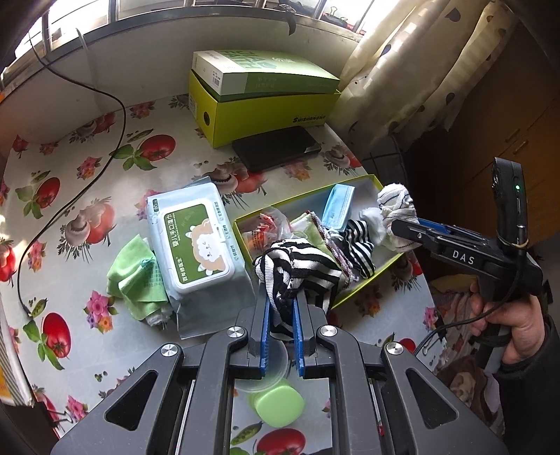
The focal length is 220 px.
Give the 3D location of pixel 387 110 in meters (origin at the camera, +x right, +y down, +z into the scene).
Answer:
(0.271, -0.309, 0.419)

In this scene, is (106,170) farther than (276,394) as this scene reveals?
Yes

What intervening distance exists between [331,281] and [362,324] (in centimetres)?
21.3

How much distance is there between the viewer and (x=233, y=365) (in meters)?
0.07

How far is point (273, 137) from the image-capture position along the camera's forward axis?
37.4 centimetres

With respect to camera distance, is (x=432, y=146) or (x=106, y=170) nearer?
(x=106, y=170)

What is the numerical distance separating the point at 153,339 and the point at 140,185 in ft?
0.73

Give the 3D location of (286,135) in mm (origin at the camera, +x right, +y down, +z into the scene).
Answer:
(15, -191, 385)

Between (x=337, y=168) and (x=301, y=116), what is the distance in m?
0.13

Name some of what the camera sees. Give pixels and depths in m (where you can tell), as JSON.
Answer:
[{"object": "cable", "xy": [86, 189]}, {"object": "green cloth", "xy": [137, 280], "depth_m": 0.198}, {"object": "green lid", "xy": [280, 403], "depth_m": 0.168}, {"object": "green-rimmed shallow box", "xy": [301, 200], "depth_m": 0.312}, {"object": "black-and-white striped sock", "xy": [298, 270], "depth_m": 0.112}, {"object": "curtain", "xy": [420, 70]}]

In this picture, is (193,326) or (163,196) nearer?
(193,326)

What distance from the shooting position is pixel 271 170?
0.35 meters

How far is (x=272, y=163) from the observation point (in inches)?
13.85

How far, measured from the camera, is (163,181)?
291 millimetres

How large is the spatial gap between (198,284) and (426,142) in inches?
40.05

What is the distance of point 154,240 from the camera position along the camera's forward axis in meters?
0.20

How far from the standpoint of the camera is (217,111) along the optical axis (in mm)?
269

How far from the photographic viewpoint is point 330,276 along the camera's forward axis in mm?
129
